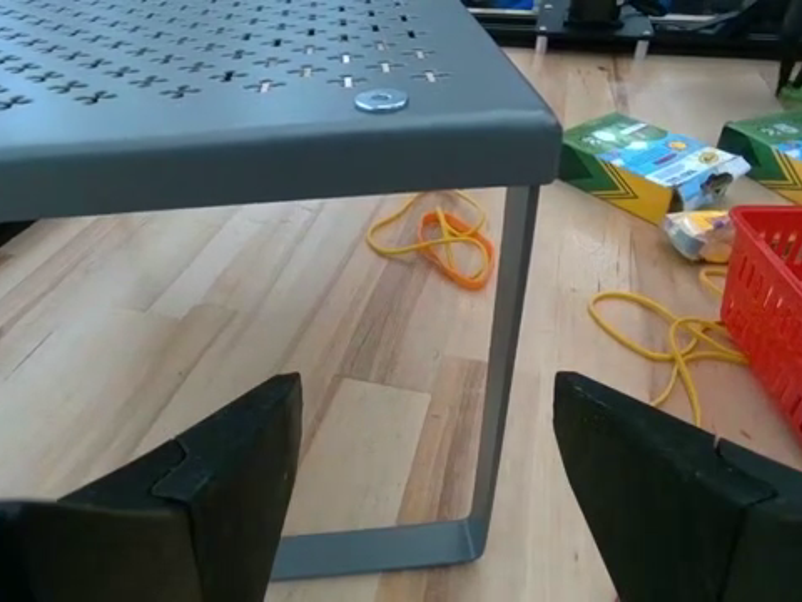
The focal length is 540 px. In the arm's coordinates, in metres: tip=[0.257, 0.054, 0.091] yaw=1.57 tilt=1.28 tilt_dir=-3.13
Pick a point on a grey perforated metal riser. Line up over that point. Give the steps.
Grey perforated metal riser: pixel (177, 101)
Where the gripper would land: below the image
Offset right in the image ≈ -0.045 m
Offset up in the image ≈ 0.026 m
Image right, in the arm's axes = (cos(yaw), sin(yaw)) = (cos(1.57), sin(1.57)) = (0.001, 1.000)
Image up, in the arm's axes = (-sin(yaw), cos(yaw)) = (-1.000, 0.001)
Move = offset right * image right + offset up * image up = -0.045 * (0.001, 1.000) + 0.026 * (-1.000, 0.001) = (-0.026, -0.045) m
New position = tip + move = (0.257, 0.054) + (-0.026, -0.045) = (0.231, 0.009) m
Length of the move = sqrt((-0.026)^2 + (-0.045)^2) = 0.052 m
Lined up before moving (within 0.02 m)? 0.052 >= 0.02, so no
